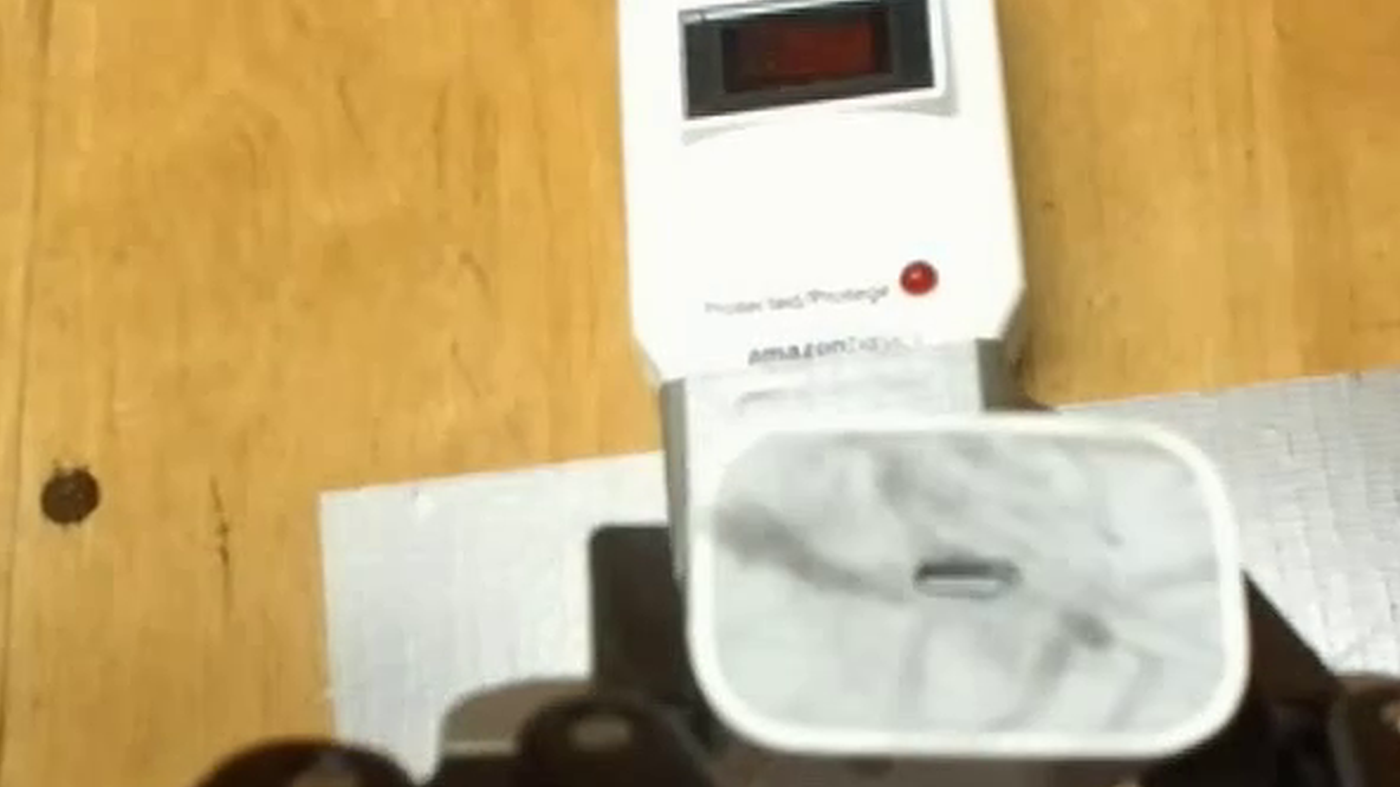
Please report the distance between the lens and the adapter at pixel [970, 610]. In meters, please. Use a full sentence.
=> The range from the camera to the adapter at pixel [970, 610] is 0.140 meters.
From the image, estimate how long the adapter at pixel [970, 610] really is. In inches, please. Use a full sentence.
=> The estimate for the length of the adapter at pixel [970, 610] is 1.8 inches.
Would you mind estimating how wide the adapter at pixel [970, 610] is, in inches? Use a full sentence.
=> The real-world width of the adapter at pixel [970, 610] is close to 1.1 inches.
